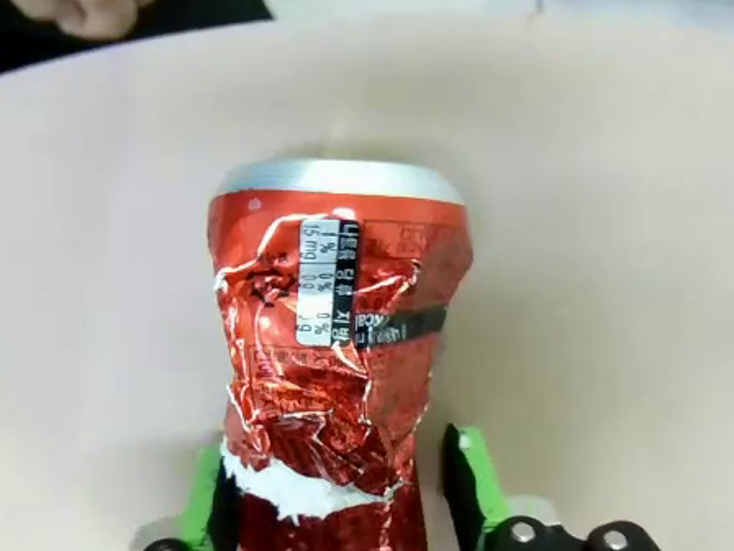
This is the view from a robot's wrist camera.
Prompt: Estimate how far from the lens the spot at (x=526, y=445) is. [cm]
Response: 15.3 centimeters

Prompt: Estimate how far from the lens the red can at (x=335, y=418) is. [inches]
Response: 4.0 inches

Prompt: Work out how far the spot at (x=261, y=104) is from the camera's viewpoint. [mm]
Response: 141 millimeters

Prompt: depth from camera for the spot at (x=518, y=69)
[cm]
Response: 14.1 centimeters

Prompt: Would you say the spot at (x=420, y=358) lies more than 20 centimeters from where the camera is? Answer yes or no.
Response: no

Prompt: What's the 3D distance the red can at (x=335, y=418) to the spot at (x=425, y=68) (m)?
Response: 0.087 meters

